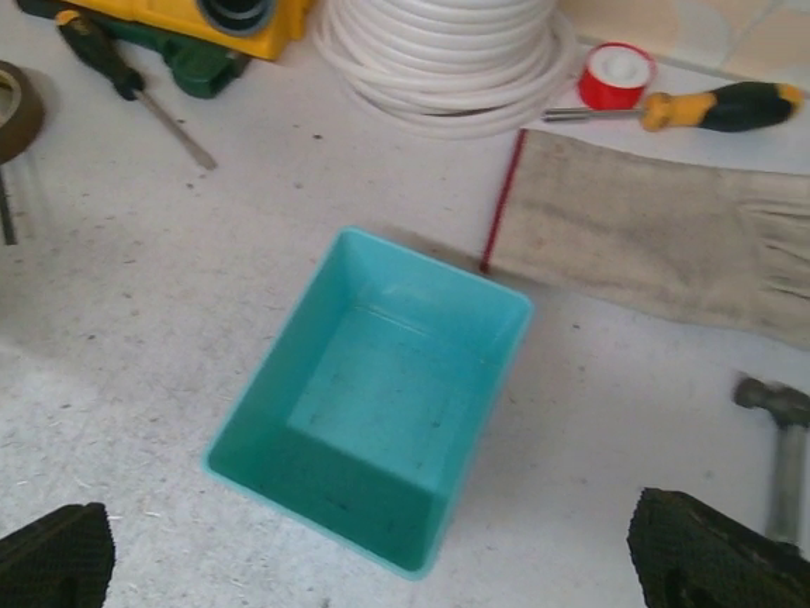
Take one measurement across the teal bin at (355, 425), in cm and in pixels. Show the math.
Real span: about 15.4 cm
Edges: (311, 523), (448, 266)
Span in pixels = sqrt((448 - 311)^2 + (523 - 266)^2) = 291 px
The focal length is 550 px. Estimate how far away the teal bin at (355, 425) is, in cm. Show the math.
Depth = focal length * real span / span in pixels = 550 * 15.4 / 291 = 29.1 cm
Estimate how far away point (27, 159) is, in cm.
39.9
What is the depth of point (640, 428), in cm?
31.4
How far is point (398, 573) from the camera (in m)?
0.218
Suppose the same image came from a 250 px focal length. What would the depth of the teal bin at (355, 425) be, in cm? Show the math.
Depth = focal length * real span / span in pixels = 250 * 15.4 / 291 = 13.2 cm
